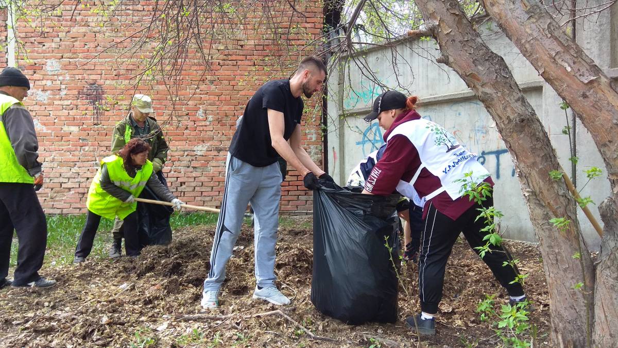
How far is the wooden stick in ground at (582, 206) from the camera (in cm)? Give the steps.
Opposite edges: (562, 174), (602, 234)
Actual size ≈ 32.6 cm
Size in the image = sqrt((602 - 562)^2 + (234 - 174)^2) = 72 px
Focal length ≈ 490 px
Distance = focal length * actual size / size in the image = 490 * 32.6 / 72 = 221.9 cm
